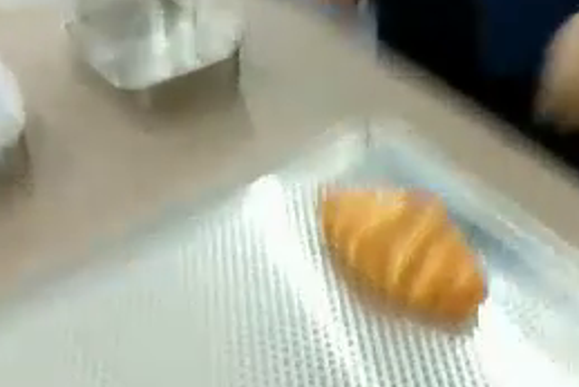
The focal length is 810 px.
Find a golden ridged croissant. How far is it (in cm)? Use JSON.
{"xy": [394, 242], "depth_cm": 52.7}
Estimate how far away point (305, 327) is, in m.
0.526
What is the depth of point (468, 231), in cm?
59.9
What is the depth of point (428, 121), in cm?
69.9
